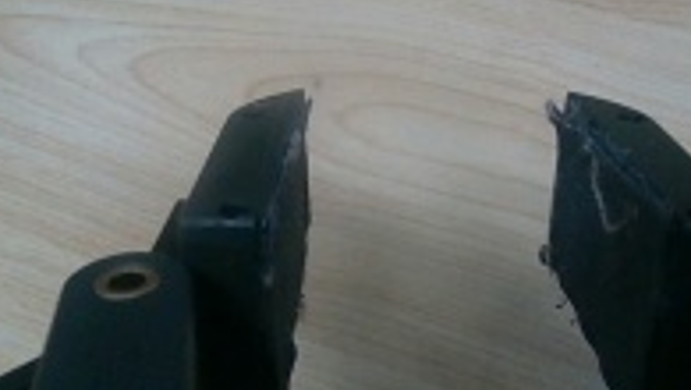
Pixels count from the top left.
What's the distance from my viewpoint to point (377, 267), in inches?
Roughly 5.6 in from the viewpoint.
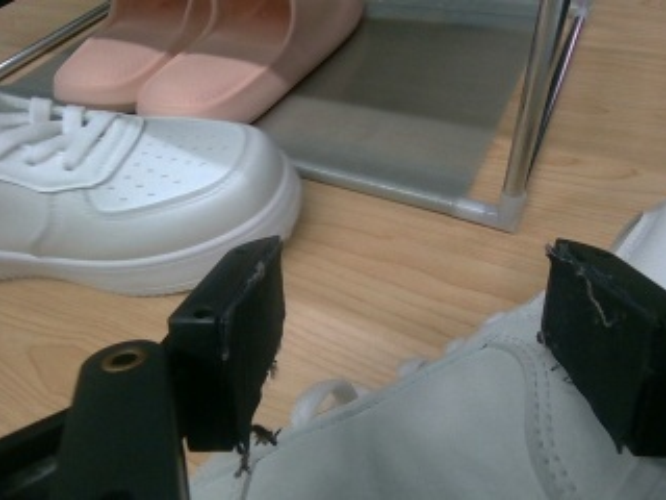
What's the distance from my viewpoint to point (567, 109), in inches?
Roughly 11.6 in from the viewpoint.
